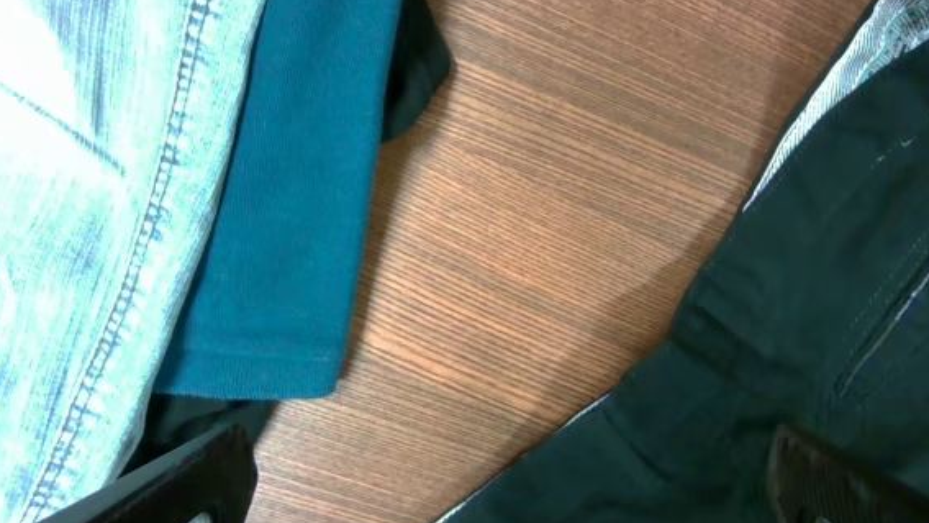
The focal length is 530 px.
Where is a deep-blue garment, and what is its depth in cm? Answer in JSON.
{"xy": [258, 345], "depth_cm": 20.8}
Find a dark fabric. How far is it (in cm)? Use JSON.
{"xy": [854, 327], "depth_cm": 25.9}
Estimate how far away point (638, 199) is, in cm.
24.0
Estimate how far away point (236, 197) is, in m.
0.194
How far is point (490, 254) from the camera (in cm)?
23.5
